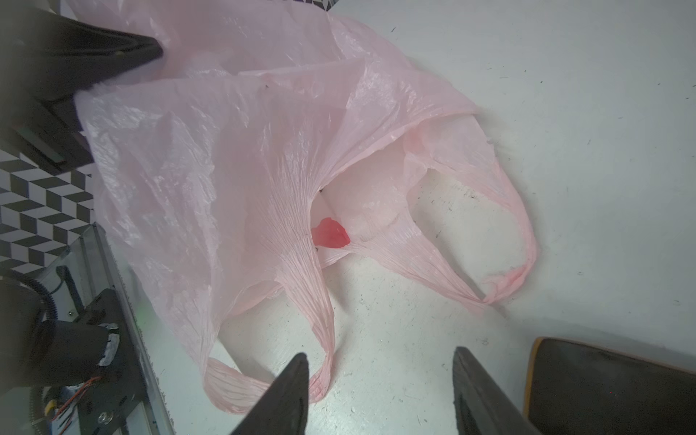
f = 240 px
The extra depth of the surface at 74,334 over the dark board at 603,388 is 5.8 inches.
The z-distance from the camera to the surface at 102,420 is 10.8 inches.
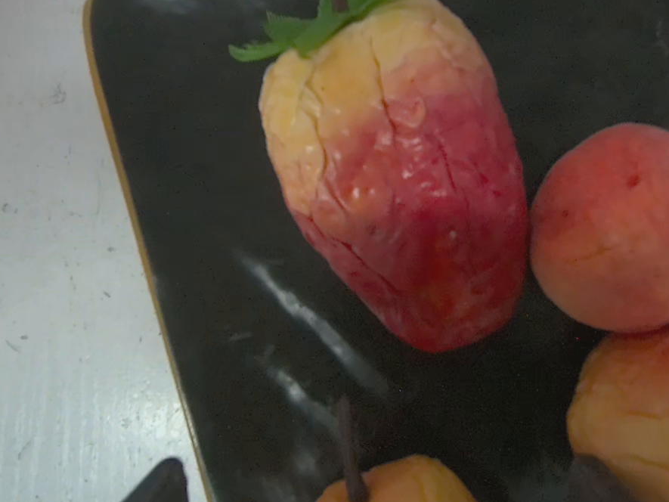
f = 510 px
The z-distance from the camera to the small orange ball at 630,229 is 3.9 inches.
